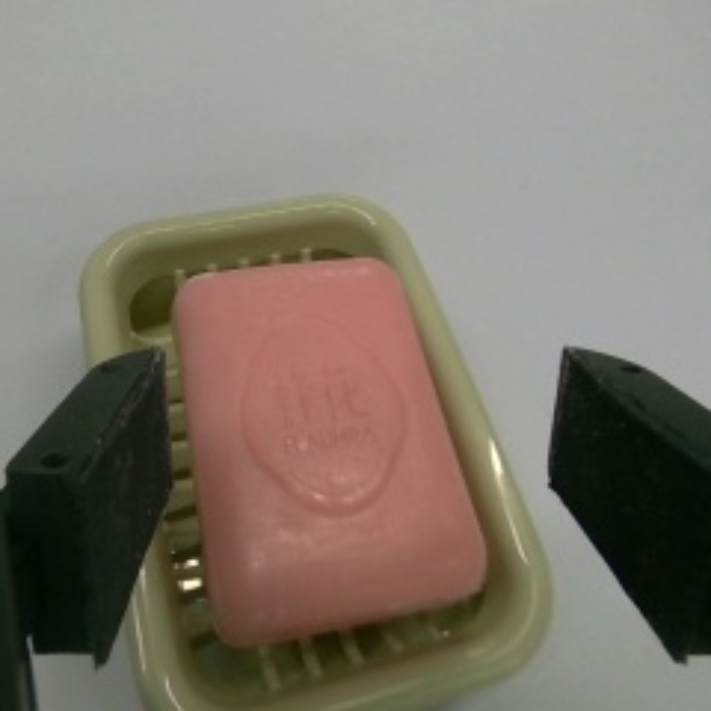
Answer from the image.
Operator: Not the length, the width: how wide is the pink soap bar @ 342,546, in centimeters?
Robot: The true width of the pink soap bar @ 342,546 is 5.2 cm.
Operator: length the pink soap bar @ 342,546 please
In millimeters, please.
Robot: Measured along its longest side, the pink soap bar @ 342,546 is about 78 mm.
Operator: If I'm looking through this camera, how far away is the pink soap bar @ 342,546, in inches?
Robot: Relative to the camera, the pink soap bar @ 342,546 sits at a depth of 4.7 in.
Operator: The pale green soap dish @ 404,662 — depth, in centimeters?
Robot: The depth of the pale green soap dish @ 404,662 is 12.3 cm.
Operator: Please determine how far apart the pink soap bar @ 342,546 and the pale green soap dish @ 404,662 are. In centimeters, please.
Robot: Measured in 3D, the distance from the pink soap bar @ 342,546 to the pale green soap dish @ 404,662 is 2.7 cm.
